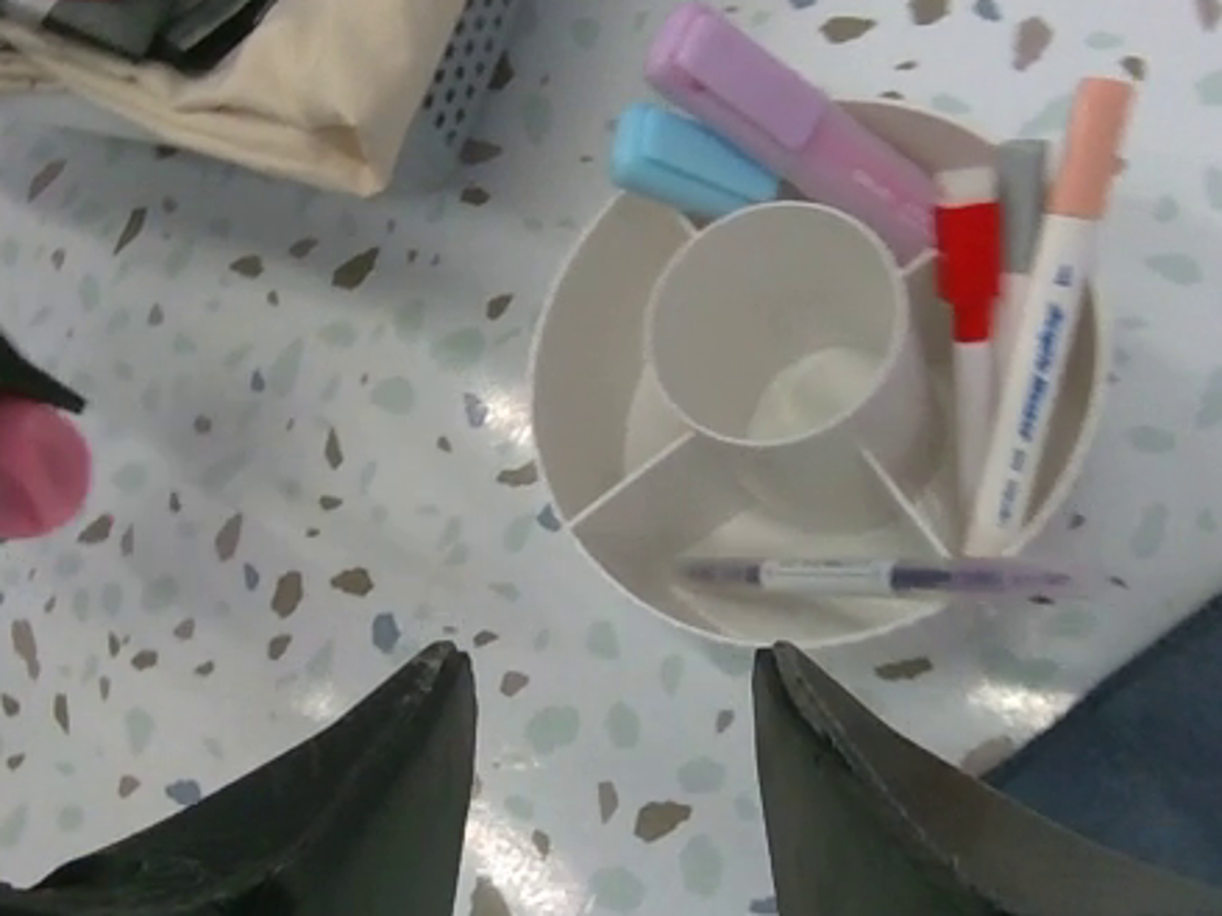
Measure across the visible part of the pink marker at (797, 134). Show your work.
Actual size ≈ 2.2 cm
Edges: (774, 169), (824, 96)
Size in pixels = √((824 - 774)² + (169 - 96)²) = 88 px
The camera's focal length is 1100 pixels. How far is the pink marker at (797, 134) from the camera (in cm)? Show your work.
Depth = focal length × actual size / size in pixels = 1100 × 2.2 / 88 = 27.5 cm
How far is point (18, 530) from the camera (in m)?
0.332
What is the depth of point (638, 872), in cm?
36.0
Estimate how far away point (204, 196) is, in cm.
50.4
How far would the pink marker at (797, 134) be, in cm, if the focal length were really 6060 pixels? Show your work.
Depth = focal length × actual size / size in pixels = 6060 × 2.2 / 88 = 151.5 cm
